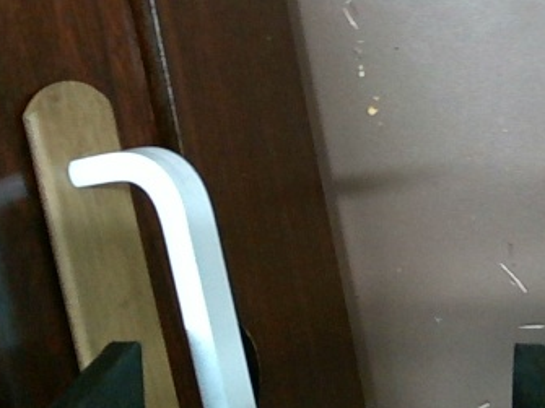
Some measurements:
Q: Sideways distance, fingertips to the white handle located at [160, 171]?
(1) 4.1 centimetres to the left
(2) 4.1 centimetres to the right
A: (1) 4.1 centimetres to the left
